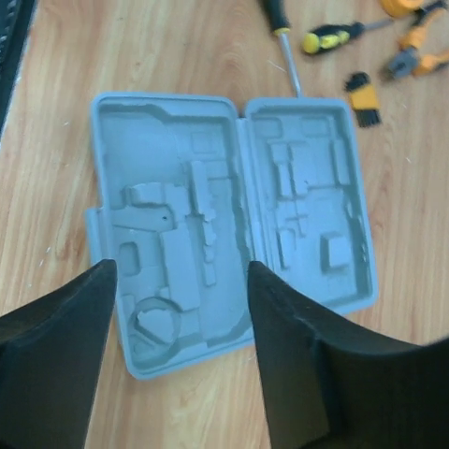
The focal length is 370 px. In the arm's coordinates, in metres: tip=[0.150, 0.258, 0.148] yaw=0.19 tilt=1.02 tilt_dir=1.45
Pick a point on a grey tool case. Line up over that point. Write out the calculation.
Grey tool case: at (210, 191)
Spot straight below the gripper: (107, 261)
Gap right in the image ≈ 0.082 m
Gap up in the image ≈ 0.057 m
Image right, in the arm's axes = (cos(yaw), sin(yaw)) = (cos(0.19), sin(0.19)) = (0.982, 0.189)
Image up, in the arm's axes = (-sin(yaw), cos(yaw)) = (-0.189, 0.982)
Move = gap right · image right + gap up · image up = 0.082 · (0.982, 0.189) + 0.057 · (-0.189, 0.982) = (0.070, 0.071) m
New position = tip + move = (0.150, 0.258) + (0.070, 0.071) = (0.220, 0.329) m
Length of the move = √(0.070² + 0.071²) = 0.100 m
Already lined up (within 0.02 m)? 0.100 ≥ 0.02, so no
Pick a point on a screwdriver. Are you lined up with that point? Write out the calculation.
Screwdriver: at (325, 37)
Spot straight below the gripper: (107, 261)
Gap right in the image ≈ 0.199 m
Gap up in the image ≈ 0.213 m
Image right, in the arm's axes = (cos(yaw), sin(yaw)) = (cos(0.19), sin(0.19)) = (0.982, 0.189)
Image up, in the arm's axes = (-sin(yaw), cos(yaw)) = (-0.189, 0.982)
Move = gap right · image right + gap up · image up = 0.199 · (0.982, 0.189) + 0.213 · (-0.189, 0.982) = (0.155, 0.247) m
New position = tip + move = (0.150, 0.258) + (0.155, 0.247) = (0.305, 0.505) m
Length of the move = √(0.155² + 0.247²) = 0.292 m
Lined up (within 0.02 m)? 0.292 ≥ 0.02, so no
